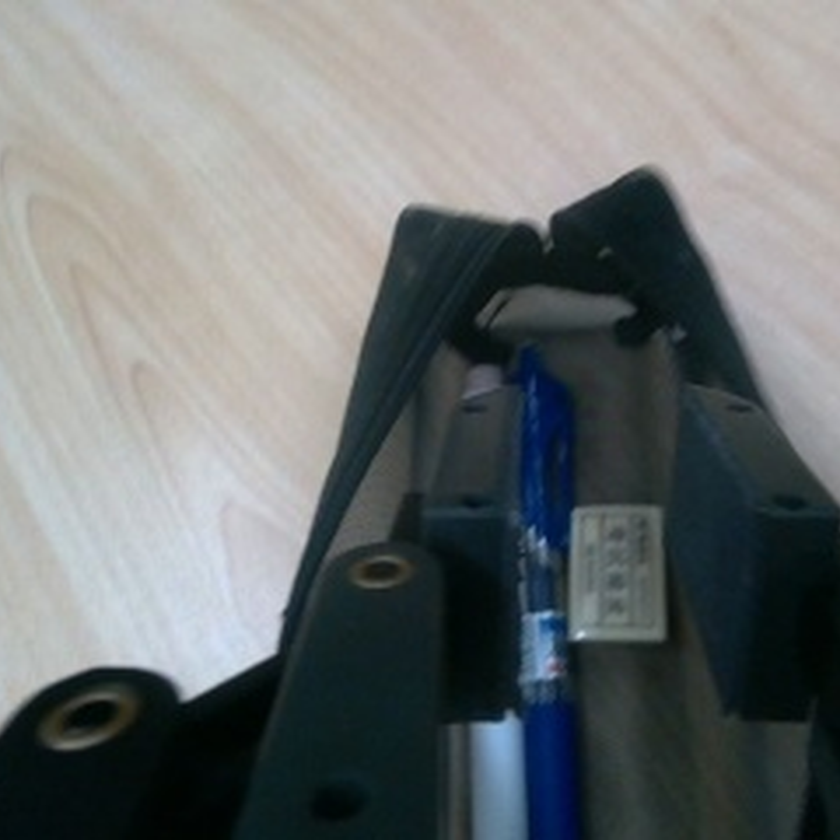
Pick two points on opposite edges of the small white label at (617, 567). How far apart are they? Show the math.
Real size ~ 3.5 cm
Edges: (617, 505), (617, 642)
Size in pixels = 642 - 505 = 137 px
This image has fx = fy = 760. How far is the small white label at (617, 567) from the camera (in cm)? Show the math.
Distance = focal length * real size / size in pixels = 760 * 3.5 / 137 = 19.4 cm
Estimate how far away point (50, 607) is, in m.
0.209
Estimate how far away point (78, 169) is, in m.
0.272
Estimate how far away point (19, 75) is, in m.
0.297
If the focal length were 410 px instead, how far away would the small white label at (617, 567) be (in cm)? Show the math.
Distance = focal length * real size / size in pixels = 410 * 3.5 / 137 = 10.5 cm
